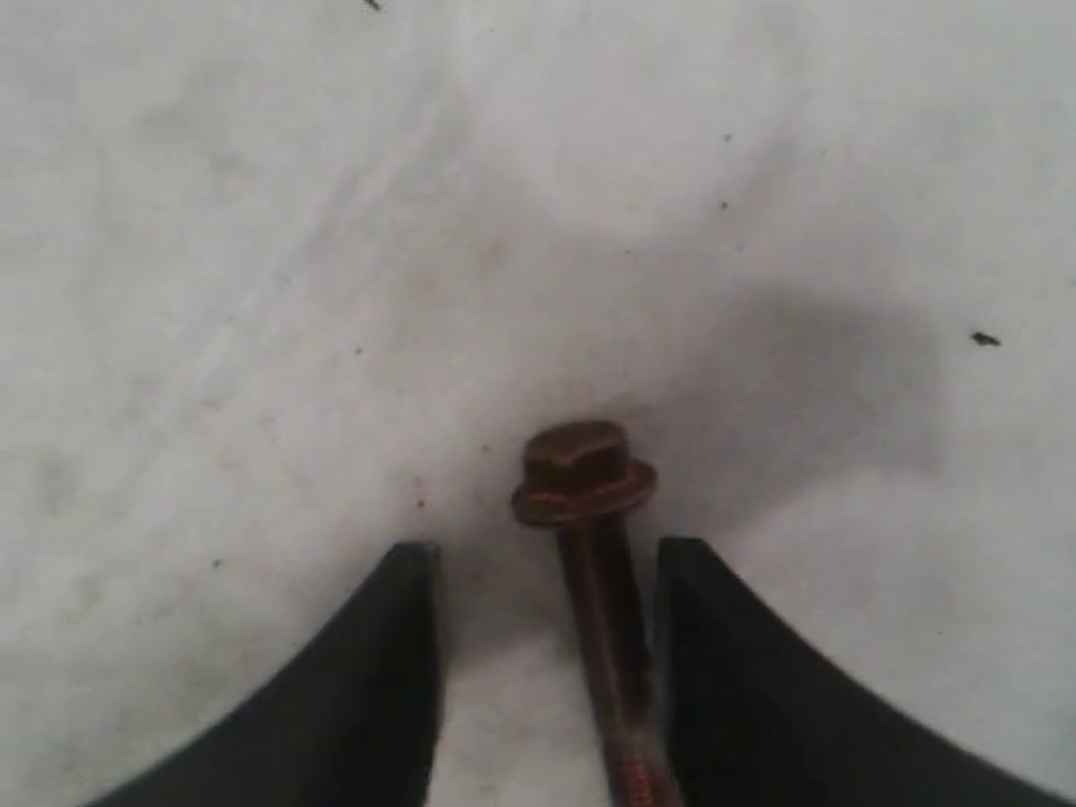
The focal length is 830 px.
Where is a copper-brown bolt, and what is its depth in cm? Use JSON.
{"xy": [584, 479], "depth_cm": 11.3}
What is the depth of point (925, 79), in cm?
12.8
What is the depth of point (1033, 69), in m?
0.13
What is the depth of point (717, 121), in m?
0.12
